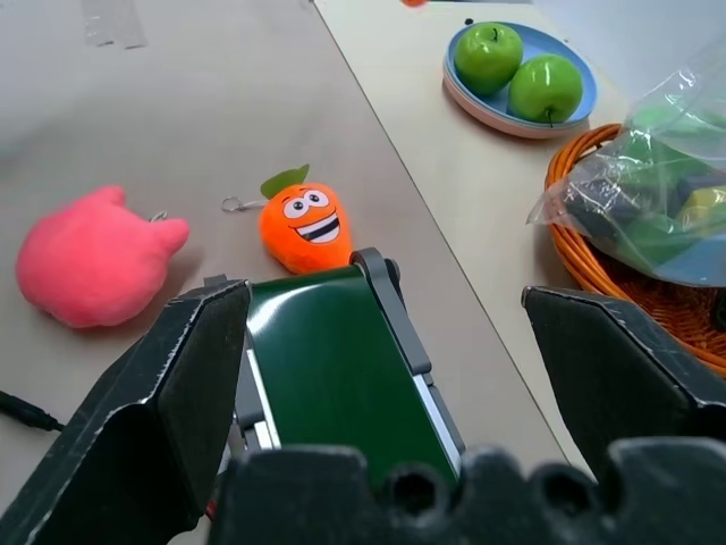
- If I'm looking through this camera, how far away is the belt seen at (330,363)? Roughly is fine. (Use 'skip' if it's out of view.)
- 26 cm
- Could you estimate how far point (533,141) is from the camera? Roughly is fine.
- 51 cm
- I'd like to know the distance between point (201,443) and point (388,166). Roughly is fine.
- 41 cm
